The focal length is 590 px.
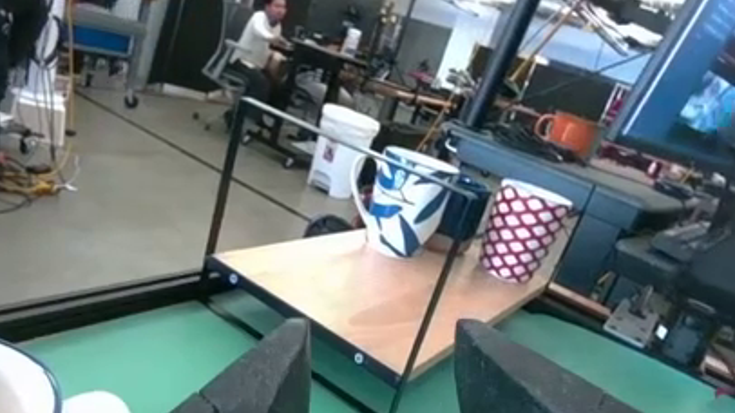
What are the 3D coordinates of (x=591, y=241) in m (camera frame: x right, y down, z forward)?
(0.398, 0.065, 1.074)

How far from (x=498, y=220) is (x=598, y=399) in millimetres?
629

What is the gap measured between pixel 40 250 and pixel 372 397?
1960 mm

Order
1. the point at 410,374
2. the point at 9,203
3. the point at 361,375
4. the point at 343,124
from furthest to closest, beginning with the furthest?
1. the point at 343,124
2. the point at 9,203
3. the point at 361,375
4. the point at 410,374

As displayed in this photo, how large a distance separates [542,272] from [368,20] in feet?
12.399

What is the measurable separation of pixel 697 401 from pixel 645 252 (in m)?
0.400

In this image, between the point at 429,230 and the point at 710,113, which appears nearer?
the point at 429,230

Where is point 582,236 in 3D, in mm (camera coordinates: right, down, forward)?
(384, 56, 1079)

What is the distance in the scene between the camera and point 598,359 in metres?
0.647

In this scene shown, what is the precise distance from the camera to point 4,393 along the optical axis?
0.579 ft

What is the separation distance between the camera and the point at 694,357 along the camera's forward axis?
27.09 inches

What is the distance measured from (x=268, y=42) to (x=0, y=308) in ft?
12.439

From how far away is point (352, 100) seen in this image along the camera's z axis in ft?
14.101

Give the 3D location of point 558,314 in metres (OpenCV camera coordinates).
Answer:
(0.242, 0.139, 0.757)

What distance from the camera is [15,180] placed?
2.501m

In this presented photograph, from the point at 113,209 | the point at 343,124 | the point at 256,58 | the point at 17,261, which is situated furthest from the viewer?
the point at 256,58

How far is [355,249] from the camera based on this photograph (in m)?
0.598

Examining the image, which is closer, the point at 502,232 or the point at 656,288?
the point at 502,232

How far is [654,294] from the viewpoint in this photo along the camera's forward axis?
0.869 meters

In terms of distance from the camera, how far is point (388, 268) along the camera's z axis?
0.571 metres

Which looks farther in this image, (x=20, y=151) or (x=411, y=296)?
(x=20, y=151)

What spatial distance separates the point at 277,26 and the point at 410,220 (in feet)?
12.344

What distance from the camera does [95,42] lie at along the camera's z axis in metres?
3.515
